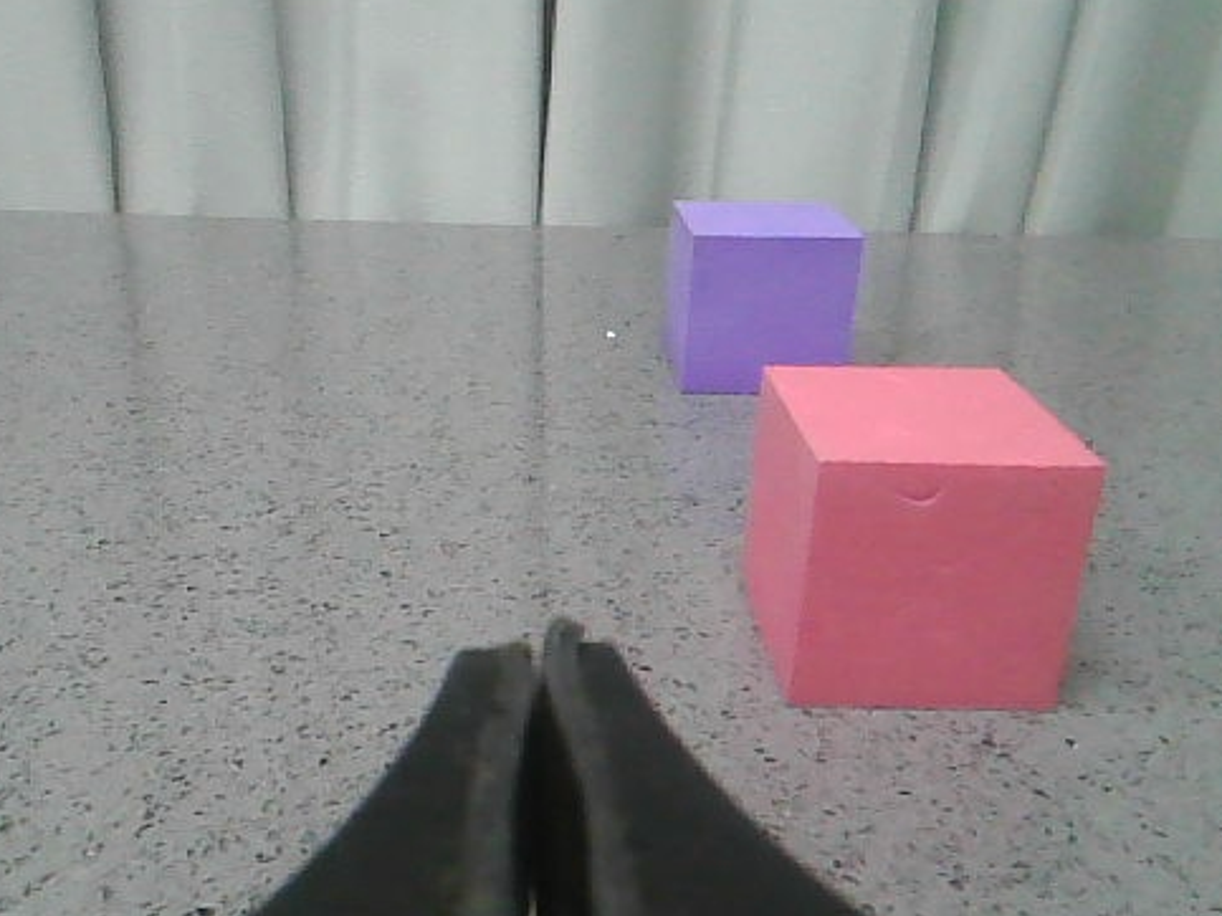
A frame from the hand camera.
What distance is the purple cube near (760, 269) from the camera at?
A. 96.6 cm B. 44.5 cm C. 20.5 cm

B. 44.5 cm

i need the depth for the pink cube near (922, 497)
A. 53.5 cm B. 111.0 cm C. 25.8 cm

C. 25.8 cm

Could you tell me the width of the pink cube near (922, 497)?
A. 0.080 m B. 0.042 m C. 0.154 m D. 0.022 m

A. 0.080 m

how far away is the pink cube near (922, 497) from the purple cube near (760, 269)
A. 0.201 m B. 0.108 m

A. 0.201 m

